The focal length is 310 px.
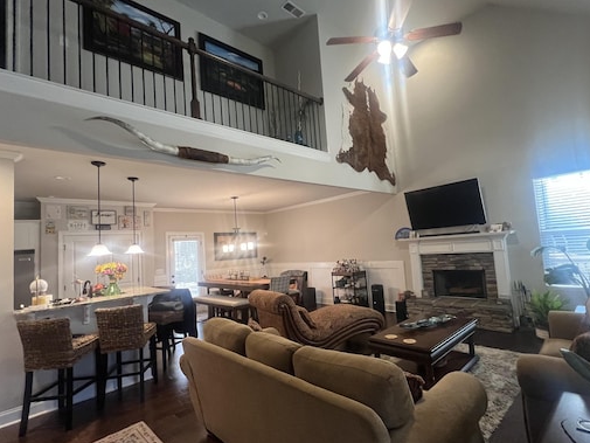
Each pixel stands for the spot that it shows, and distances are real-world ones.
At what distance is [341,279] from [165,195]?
13.2 feet

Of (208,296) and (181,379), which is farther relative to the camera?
(208,296)

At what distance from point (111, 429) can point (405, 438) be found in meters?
2.71

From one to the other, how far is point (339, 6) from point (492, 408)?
19.9ft

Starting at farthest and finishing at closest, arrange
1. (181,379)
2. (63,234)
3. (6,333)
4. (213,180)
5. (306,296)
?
1. (306,296)
2. (63,234)
3. (213,180)
4. (181,379)
5. (6,333)

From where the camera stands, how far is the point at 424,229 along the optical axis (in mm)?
5800

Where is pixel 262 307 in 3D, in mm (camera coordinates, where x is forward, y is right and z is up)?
(3834, -389, -1079)

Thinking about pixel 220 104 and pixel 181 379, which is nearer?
pixel 181 379

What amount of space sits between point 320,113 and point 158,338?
435 cm

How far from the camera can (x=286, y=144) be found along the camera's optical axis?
440 centimetres

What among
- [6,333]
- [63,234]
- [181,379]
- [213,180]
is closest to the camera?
[6,333]

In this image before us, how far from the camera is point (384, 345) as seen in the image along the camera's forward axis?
3.03m

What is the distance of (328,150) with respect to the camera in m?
5.05

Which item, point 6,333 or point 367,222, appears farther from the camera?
point 367,222

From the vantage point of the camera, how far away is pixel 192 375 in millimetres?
2576

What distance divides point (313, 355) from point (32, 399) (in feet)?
9.77

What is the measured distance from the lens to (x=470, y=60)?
17.8ft

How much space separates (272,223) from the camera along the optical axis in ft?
29.6

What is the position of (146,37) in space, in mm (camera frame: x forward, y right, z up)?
(4846, -2234, 2793)

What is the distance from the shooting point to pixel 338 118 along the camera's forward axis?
5395mm

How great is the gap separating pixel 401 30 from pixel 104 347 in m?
4.70

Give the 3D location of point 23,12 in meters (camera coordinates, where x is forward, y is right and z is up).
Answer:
(3.87, -3.19, 2.48)

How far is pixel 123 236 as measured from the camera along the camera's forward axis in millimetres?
6444
